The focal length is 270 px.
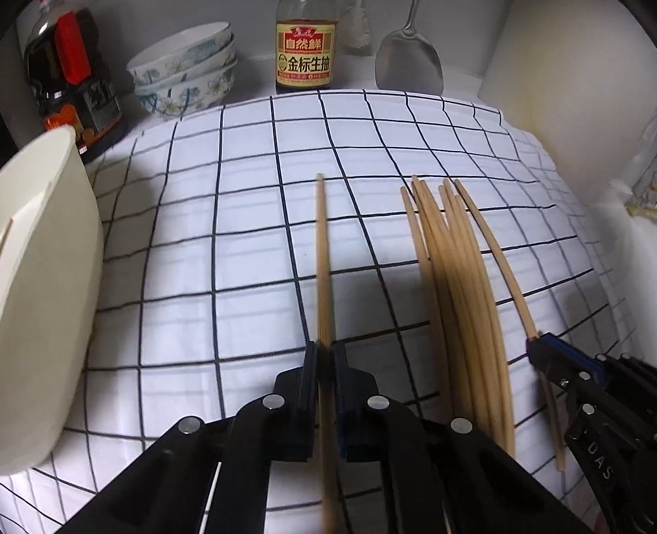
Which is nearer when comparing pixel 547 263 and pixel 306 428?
pixel 306 428

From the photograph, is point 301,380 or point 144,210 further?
point 144,210

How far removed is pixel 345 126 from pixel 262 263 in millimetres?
154

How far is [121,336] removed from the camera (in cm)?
11.9

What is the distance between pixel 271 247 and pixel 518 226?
0.199m

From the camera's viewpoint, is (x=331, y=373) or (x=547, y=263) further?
(x=547, y=263)

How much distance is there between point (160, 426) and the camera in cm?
9.8

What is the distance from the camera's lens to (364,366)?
12.6 centimetres

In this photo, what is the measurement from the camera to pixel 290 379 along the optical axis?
9.2 centimetres

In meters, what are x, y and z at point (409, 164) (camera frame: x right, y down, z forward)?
(0.069, -0.088, 0.211)

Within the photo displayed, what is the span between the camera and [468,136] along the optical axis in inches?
9.68

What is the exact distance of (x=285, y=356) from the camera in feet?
0.413

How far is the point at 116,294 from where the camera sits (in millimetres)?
131

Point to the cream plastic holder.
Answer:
(30,296)

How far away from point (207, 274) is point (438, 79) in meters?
0.337

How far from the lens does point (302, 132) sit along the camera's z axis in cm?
21.5

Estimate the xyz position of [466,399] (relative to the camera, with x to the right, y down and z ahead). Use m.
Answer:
(0.073, 0.068, 0.115)
